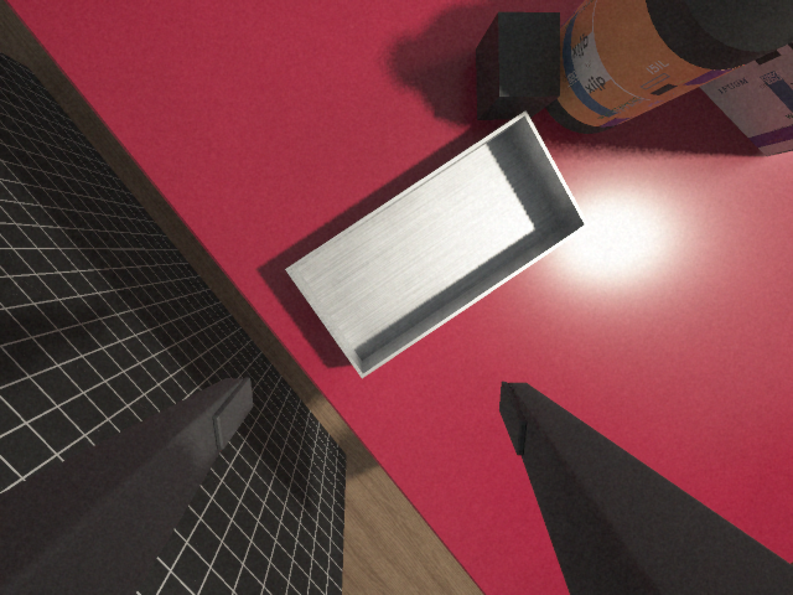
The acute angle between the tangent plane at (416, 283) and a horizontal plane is 0 degrees.
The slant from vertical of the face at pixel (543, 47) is 90 degrees.
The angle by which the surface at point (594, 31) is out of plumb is 0 degrees.
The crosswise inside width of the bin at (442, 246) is 7.1 centimetres.
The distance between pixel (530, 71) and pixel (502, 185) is 6.4 centimetres.
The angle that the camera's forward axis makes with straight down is 9 degrees.
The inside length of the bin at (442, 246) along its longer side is 15.5 centimetres.
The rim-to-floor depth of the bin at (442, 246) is 2.7 centimetres.
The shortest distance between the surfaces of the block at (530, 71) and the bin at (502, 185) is 0.4 centimetres.
